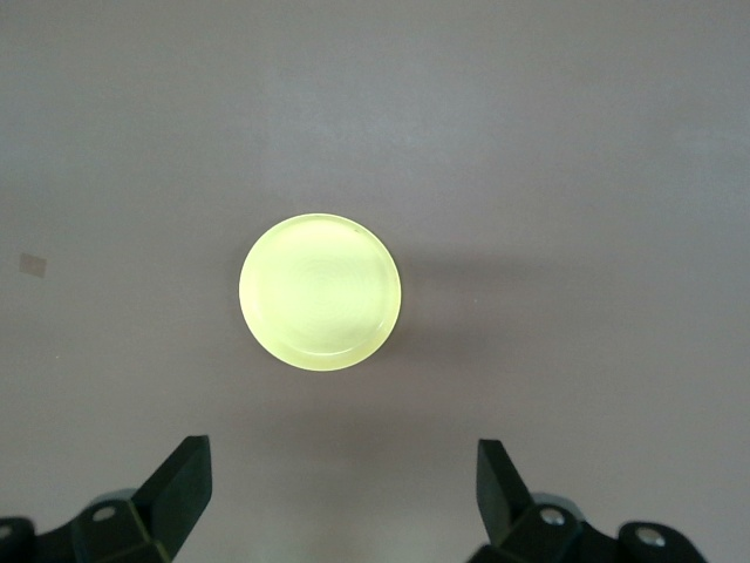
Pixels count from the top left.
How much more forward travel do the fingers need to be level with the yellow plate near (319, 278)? The yellow plate near (319, 278): 37.5 cm.
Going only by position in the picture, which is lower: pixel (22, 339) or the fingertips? In the picture, the fingertips appear lower than pixel (22, 339).
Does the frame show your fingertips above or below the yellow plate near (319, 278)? The fingertips appear below the yellow plate near (319, 278) in the frame.
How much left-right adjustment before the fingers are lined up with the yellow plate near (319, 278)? Roughly 5.4 cm left for the yellow plate near (319, 278).
